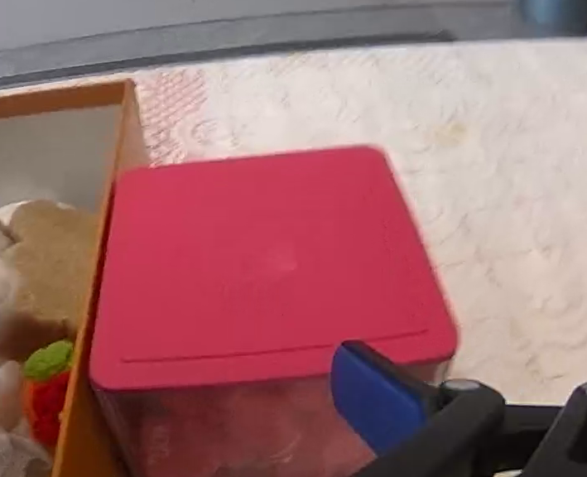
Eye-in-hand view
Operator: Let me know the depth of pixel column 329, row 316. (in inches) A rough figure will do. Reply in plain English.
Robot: Pixel column 329, row 316 is at a depth of 8in.
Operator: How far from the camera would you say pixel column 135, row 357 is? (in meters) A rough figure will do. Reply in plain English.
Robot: The camera sees pixel column 135, row 357 at a depth of 0.19m.
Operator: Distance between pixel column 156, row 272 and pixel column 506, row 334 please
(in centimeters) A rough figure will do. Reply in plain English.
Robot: The segment joining pixel column 156, row 272 and pixel column 506, row 334 has a length of 22cm.
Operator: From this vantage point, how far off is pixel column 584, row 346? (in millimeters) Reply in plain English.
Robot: Pixel column 584, row 346 appears at a camera distance of 332mm.
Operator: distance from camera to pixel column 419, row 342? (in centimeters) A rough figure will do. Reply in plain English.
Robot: The range from the camera to pixel column 419, row 342 is 20cm.
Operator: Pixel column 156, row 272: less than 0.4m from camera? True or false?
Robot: True.
